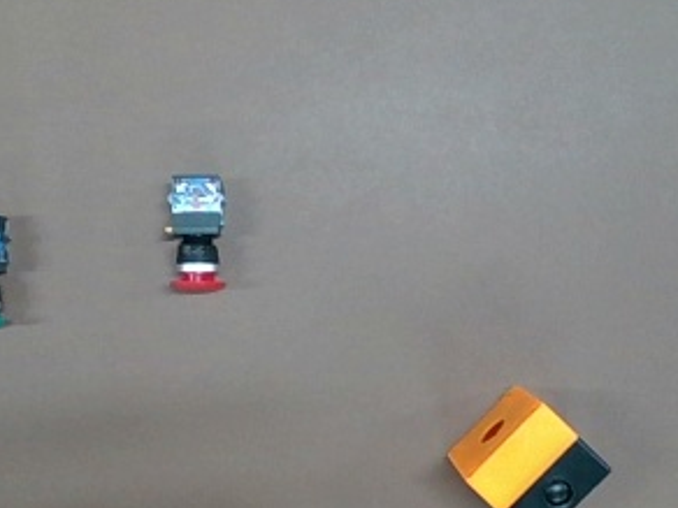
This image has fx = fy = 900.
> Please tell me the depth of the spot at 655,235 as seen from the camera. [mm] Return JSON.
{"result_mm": 654}
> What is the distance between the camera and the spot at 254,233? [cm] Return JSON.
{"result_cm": 63.8}
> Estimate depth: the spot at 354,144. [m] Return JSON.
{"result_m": 0.641}
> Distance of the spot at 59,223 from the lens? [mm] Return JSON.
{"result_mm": 630}
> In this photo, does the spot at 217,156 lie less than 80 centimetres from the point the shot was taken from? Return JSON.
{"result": true}
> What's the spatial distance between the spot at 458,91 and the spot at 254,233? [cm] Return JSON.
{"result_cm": 17.3}
